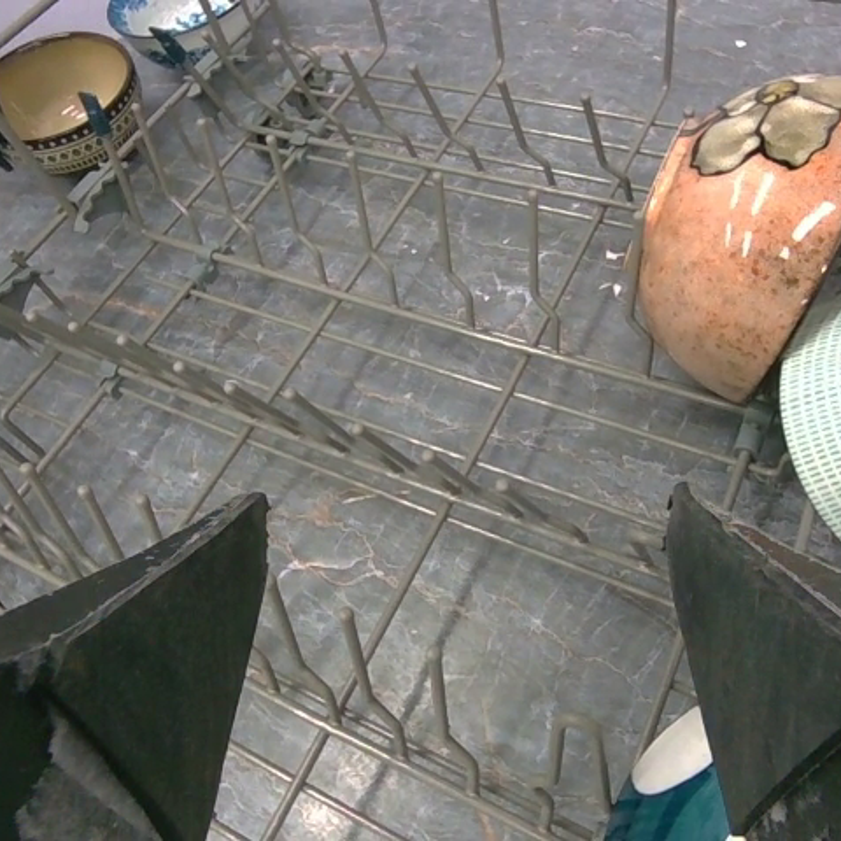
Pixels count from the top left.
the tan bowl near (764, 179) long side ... 0.108 metres
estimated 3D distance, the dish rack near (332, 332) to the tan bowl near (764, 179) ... 0.255 metres
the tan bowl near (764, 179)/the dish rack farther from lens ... the dish rack
